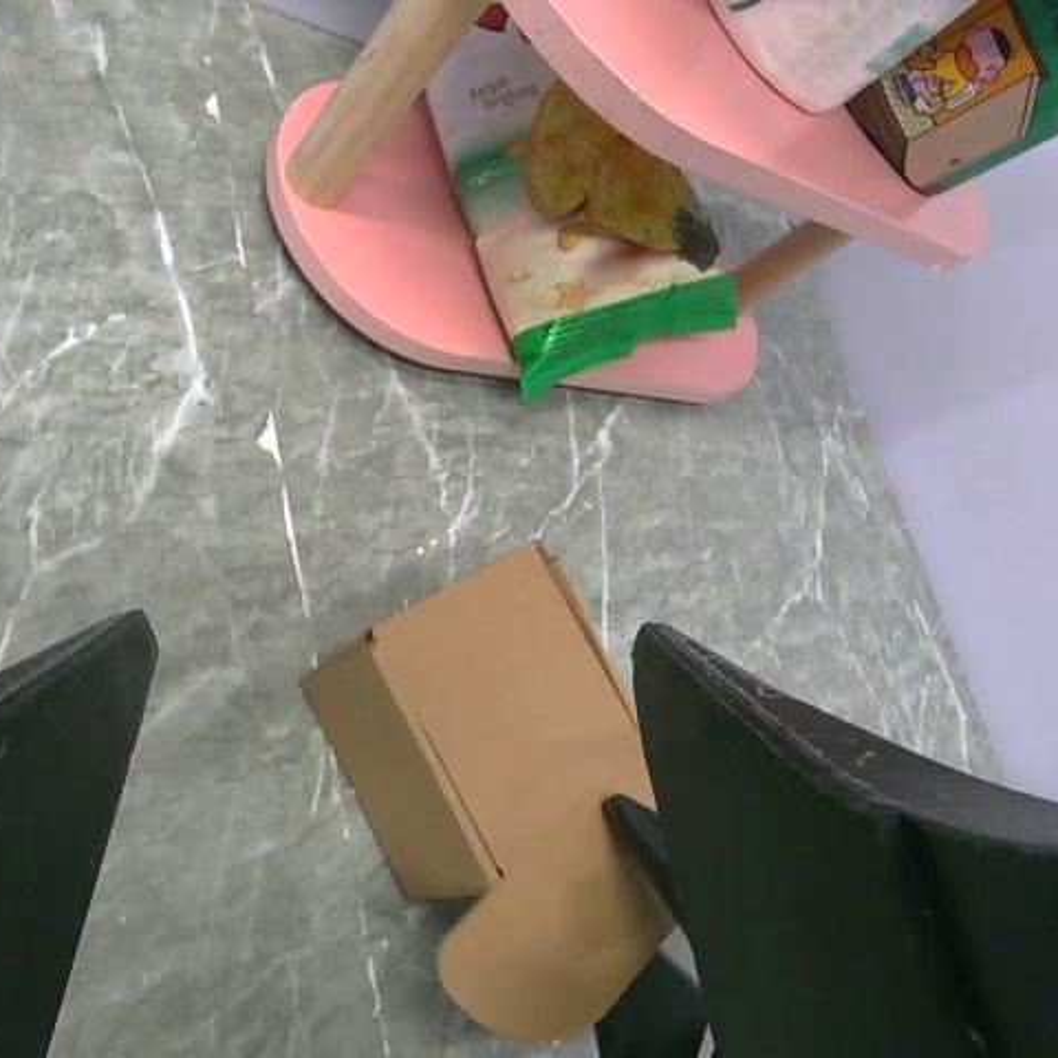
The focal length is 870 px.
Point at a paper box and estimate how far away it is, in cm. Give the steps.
Pixel: (477, 717)
Edges: (422, 603), (612, 1001)
Span in pixels = √((612 - 422)² + (1001 - 603)²) = 441 px
Real span ≈ 16.4 cm
Depth = focal length · real span / span in pixels = 870 · 16.4 / 441 = 32.4 cm
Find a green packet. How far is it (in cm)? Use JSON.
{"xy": [1021, 71], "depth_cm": 38.6}
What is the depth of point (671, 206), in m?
0.47
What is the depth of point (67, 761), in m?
0.12
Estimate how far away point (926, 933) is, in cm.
6.2
